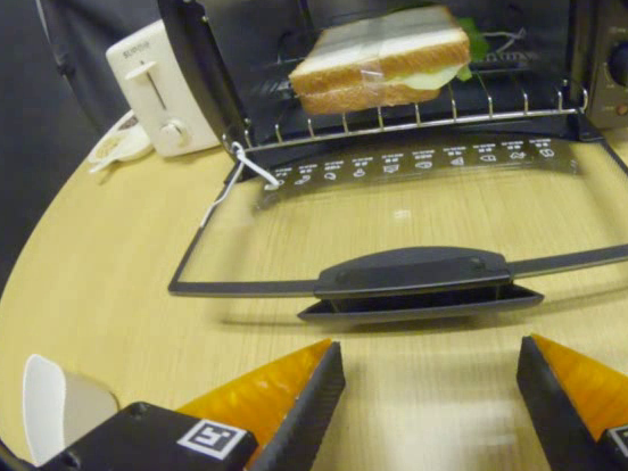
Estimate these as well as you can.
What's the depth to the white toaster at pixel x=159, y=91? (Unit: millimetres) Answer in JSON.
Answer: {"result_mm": 290}
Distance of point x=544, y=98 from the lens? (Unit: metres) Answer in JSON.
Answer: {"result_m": 0.204}
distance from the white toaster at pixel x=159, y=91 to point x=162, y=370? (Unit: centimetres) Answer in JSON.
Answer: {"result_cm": 25.1}
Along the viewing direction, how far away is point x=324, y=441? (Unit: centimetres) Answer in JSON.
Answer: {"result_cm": 13.6}
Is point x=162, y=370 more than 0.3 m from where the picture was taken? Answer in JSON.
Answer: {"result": false}
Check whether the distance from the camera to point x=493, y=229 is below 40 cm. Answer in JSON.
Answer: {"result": true}
